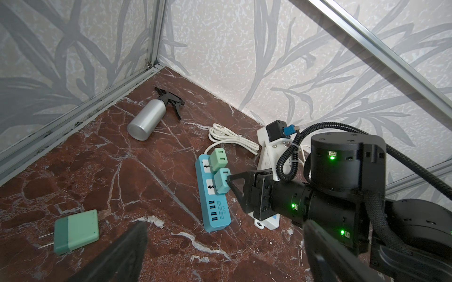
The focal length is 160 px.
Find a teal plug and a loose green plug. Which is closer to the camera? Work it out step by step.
Teal plug: pixel (221, 181), depth ≈ 32.9 cm
Loose green plug: pixel (76, 232), depth ≈ 22.4 cm
Depths: 22.4 < 32.9
Closer: loose green plug
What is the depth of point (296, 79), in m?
0.58
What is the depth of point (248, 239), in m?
0.36
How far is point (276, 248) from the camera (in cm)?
37.7
